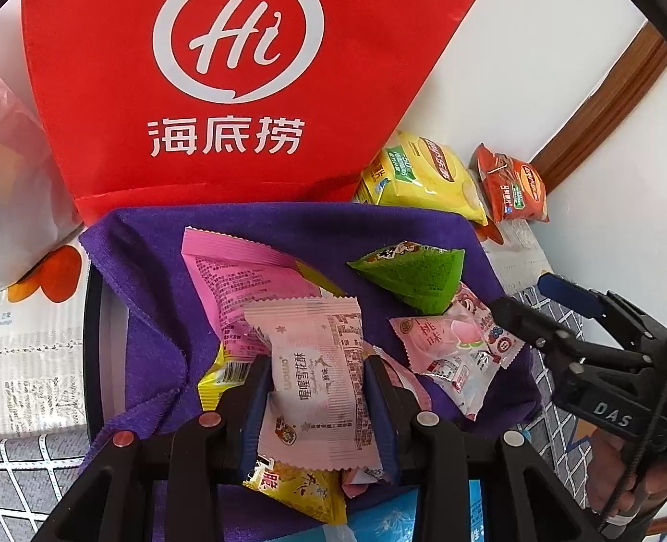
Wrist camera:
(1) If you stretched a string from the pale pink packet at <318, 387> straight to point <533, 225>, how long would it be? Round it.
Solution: 25 inches
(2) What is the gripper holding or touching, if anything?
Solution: A pale pink snack packet
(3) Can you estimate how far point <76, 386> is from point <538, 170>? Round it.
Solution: 29 inches
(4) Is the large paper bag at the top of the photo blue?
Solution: No, it's red
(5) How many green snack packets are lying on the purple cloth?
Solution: One
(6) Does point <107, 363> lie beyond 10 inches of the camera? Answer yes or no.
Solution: no
